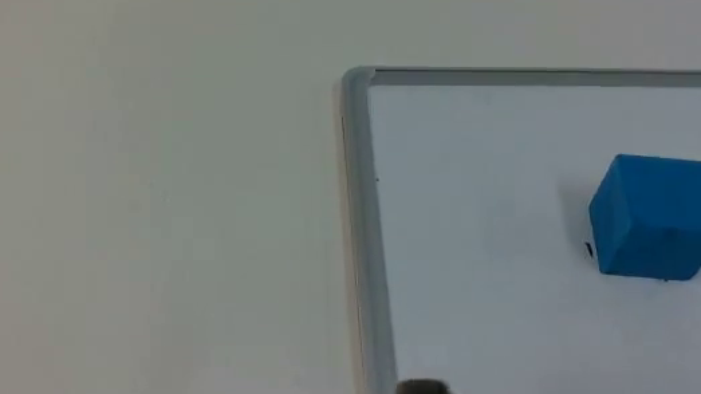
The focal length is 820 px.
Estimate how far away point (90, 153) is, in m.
0.506
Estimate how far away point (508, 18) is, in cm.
60.6
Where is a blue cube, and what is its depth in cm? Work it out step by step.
Location: (649, 217)
Endpoints: (648, 157), (648, 276)
Apparent span = 276 - 157 = 119 px
Actual span ~ 6.6 cm
Distance = focal length * actual span / apparent span = 820 * 6.6 / 119 = 45.5 cm
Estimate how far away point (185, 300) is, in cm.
44.5
